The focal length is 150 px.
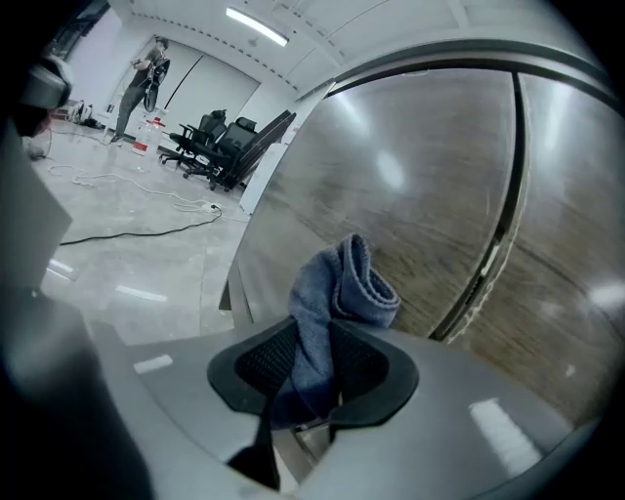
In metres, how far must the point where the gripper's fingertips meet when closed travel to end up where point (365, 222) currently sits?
0.087

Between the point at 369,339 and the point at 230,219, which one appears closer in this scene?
the point at 369,339

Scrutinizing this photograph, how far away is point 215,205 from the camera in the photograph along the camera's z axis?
3.289 feet

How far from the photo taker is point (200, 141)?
4.516ft

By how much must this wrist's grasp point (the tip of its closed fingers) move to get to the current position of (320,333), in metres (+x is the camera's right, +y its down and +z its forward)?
(0.009, 0.008, -0.012)

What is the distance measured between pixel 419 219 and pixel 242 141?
2528mm

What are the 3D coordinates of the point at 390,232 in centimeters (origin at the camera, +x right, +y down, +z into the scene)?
(5.2, -1.0, 9.8)

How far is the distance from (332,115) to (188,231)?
0.822 m

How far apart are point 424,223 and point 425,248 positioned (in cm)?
1.7

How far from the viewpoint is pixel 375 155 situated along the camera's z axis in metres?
0.123

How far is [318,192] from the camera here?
17.0 cm

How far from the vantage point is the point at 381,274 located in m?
0.092

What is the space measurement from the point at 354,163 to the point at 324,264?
0.365ft

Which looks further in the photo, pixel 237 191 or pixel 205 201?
pixel 237 191

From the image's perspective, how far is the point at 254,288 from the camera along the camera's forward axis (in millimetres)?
231

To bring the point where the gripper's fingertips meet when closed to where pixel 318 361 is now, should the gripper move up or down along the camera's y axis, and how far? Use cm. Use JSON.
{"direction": "down", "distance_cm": 2.8}

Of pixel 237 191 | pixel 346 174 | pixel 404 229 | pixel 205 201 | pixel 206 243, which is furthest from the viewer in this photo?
pixel 237 191

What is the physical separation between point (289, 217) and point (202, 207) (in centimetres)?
113.2

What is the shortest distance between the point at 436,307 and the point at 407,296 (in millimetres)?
18

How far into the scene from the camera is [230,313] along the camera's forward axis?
15.97 inches

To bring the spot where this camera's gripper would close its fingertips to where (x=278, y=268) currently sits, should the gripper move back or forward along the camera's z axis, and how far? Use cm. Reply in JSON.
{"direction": "forward", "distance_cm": 8.4}

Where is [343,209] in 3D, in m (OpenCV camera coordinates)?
(0.025, -0.036, 0.136)

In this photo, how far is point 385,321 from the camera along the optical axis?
8.8cm

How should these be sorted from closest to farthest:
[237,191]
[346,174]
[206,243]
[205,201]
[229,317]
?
[346,174] < [229,317] < [206,243] < [205,201] < [237,191]

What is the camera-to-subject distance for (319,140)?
0.207 metres

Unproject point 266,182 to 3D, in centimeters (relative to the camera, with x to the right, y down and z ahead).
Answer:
(-54.5, -68.7, 143.2)
